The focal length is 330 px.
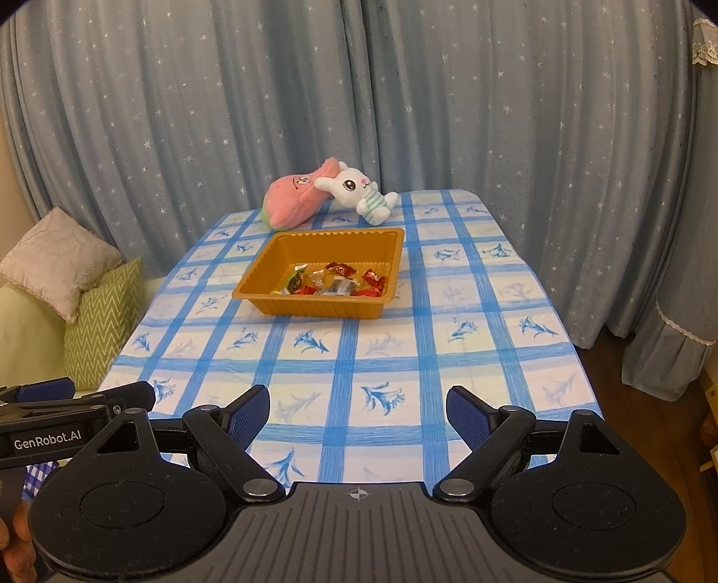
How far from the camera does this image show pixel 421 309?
0.549 m

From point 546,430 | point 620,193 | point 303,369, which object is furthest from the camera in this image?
point 620,193

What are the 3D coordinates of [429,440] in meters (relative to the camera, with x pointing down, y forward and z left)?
(0.152, 0.364, -0.083)

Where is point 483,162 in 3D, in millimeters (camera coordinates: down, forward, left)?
(-471, 944, -401)

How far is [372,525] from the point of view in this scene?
0.048 m

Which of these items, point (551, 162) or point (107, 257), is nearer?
point (551, 162)

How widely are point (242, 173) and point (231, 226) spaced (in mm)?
197

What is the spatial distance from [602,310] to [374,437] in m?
1.293

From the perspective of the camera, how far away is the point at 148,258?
4.027 feet

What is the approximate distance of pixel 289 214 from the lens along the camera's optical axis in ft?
2.525

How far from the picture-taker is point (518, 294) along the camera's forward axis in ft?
1.773

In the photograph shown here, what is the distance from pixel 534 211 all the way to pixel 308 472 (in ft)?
3.555

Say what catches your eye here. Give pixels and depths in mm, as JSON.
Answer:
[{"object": "orange plastic tray", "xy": [313, 309], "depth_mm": 545}, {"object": "snacks", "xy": [334, 280], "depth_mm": 604}]

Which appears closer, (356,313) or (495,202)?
(356,313)

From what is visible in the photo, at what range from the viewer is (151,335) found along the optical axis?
1.909ft

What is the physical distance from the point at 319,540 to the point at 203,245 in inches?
37.48

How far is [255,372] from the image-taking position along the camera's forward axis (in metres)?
0.485

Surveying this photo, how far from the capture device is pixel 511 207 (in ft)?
3.290
